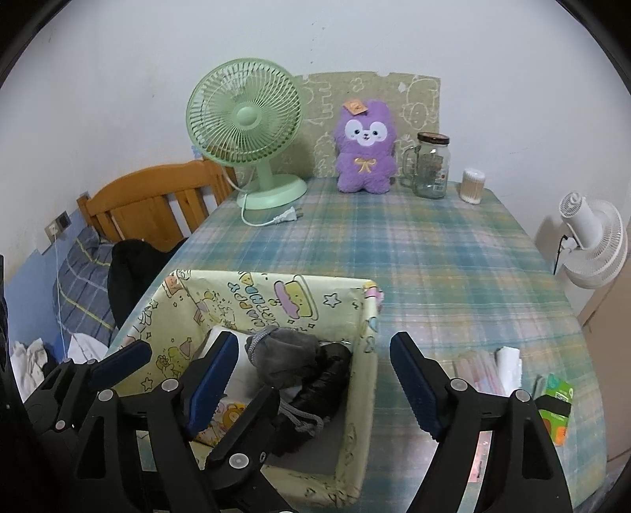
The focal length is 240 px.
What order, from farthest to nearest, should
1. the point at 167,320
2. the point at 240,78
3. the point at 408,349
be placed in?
the point at 240,78, the point at 167,320, the point at 408,349

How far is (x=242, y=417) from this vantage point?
8.2cm

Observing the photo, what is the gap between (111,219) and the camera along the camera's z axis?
0.830m

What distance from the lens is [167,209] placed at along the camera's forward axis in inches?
29.01

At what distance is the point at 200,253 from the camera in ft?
1.350

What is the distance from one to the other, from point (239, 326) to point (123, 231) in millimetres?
1025

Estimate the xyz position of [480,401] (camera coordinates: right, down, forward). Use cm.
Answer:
(6.0, 4.6, 6.2)

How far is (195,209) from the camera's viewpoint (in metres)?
0.714

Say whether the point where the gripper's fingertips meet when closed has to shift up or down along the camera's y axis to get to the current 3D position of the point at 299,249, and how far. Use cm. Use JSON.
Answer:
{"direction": "up", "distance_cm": 7.2}

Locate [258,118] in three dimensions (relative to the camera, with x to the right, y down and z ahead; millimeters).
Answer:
(-94, -265, 351)

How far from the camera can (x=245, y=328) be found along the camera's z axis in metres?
0.240

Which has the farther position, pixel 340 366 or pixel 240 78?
pixel 240 78

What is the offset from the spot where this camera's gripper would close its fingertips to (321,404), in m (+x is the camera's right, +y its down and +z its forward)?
(0.005, 0.059, 0.029)

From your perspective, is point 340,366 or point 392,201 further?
point 392,201

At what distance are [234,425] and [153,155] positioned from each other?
33.66 inches

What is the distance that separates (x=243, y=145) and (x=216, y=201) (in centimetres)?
32.7

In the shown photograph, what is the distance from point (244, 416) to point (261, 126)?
16.80 inches

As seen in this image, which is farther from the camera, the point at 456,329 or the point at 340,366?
the point at 456,329

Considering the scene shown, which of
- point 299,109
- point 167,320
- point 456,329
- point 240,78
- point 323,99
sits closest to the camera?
point 167,320

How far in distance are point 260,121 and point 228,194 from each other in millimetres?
330

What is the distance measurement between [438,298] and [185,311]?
294mm

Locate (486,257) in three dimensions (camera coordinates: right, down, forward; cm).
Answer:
(27.9, -2.4, 31.9)

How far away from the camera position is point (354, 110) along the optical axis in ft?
1.461

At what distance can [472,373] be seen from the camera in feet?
0.606

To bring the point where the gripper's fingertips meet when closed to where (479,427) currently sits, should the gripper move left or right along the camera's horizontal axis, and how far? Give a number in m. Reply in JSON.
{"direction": "right", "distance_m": 0.050}

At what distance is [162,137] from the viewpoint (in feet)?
1.857

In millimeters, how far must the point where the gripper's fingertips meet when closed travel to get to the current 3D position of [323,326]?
84
